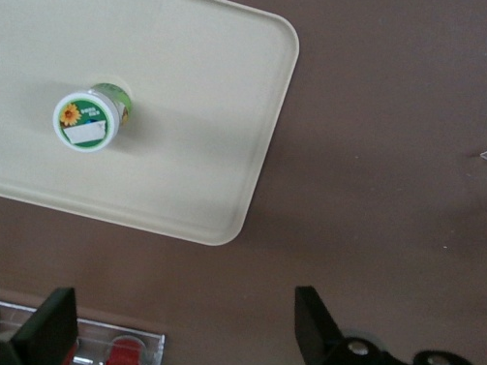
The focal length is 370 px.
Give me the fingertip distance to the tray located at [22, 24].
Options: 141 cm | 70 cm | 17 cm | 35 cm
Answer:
35 cm
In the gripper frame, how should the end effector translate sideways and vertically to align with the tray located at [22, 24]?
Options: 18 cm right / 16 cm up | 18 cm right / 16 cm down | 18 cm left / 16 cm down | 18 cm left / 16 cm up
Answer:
18 cm left / 16 cm up
